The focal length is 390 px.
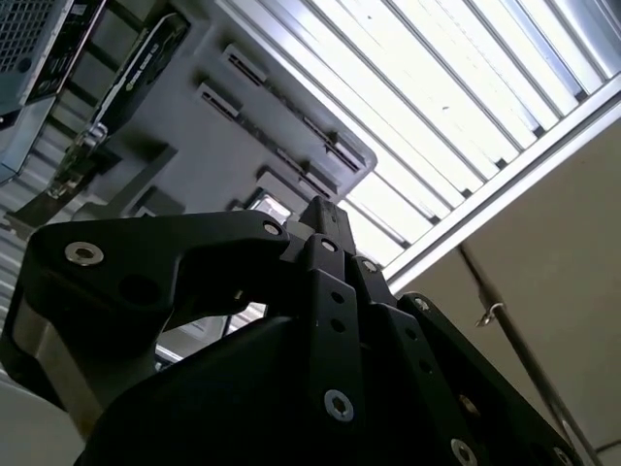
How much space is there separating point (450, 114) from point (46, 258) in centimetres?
33.1

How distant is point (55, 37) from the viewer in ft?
0.83

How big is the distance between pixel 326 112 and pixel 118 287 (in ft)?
0.93

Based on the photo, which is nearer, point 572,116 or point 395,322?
point 395,322

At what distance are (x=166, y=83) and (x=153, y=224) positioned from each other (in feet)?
0.87

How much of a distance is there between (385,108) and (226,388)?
1.006 ft

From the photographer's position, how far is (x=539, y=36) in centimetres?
29.9

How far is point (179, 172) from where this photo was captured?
1.158 ft

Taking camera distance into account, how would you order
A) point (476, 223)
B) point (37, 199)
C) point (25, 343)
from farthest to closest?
1. point (476, 223)
2. point (37, 199)
3. point (25, 343)

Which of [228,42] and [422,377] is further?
[228,42]

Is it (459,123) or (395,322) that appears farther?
(459,123)

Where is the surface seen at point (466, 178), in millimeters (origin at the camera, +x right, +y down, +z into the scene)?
(149, -51, 363)

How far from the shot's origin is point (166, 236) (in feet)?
0.29

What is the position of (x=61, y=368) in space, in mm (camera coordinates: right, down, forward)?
(-43, 24, 66)

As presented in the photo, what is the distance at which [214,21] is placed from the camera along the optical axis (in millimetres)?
291

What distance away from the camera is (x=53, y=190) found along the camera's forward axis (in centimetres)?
28.2

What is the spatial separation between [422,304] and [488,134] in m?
0.28

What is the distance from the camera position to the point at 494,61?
309 mm

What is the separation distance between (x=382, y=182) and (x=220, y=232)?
285mm

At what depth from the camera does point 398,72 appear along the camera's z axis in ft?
1.03

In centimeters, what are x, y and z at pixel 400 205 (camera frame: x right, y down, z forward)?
(8.9, -2.7, 37.8)

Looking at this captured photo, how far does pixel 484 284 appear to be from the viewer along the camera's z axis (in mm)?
589

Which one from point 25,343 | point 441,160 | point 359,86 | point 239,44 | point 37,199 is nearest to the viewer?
point 25,343
